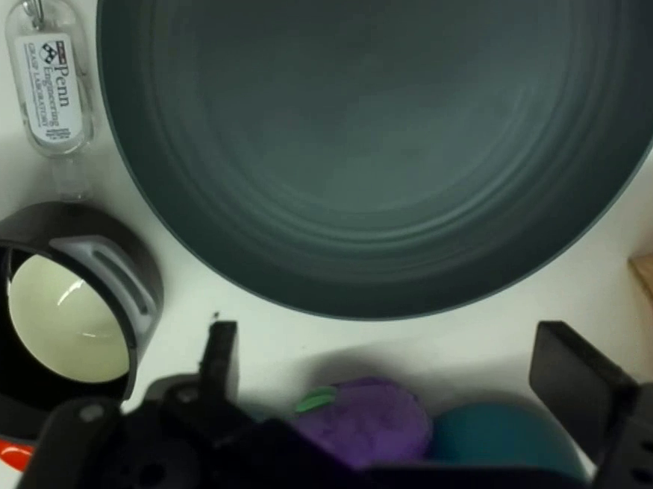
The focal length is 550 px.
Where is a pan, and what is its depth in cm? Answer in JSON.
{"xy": [380, 146], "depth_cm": 28.6}
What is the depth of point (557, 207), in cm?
27.0
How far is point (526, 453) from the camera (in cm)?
30.9
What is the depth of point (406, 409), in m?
0.322
